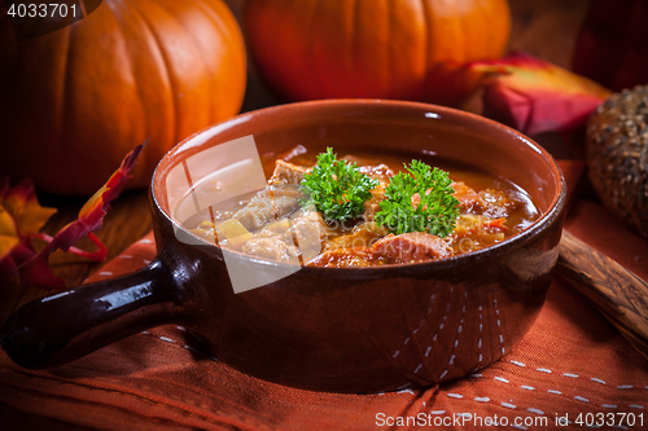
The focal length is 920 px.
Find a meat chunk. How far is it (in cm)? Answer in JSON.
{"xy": [412, 247], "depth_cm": 32.8}
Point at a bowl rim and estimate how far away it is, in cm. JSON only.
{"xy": [382, 269], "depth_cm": 29.0}
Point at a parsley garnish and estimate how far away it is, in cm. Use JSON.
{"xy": [427, 206], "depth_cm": 35.4}
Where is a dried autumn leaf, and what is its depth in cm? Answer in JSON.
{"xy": [79, 228], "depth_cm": 37.6}
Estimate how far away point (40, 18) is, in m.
0.44
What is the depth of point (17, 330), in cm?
29.4
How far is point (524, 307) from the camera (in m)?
0.33
